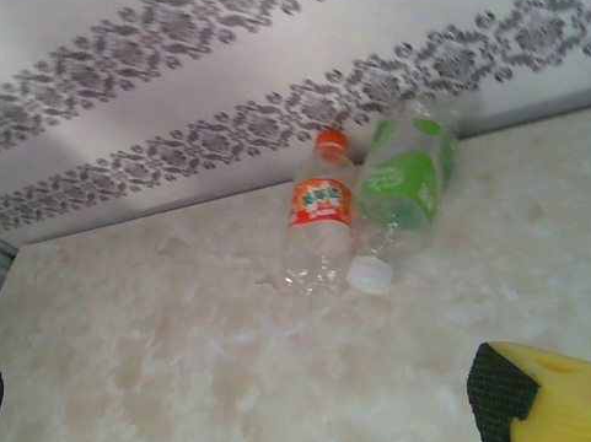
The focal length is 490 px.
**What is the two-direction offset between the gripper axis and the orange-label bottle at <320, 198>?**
right: 0.072m, down: 0.112m

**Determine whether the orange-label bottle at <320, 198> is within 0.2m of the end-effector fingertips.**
no

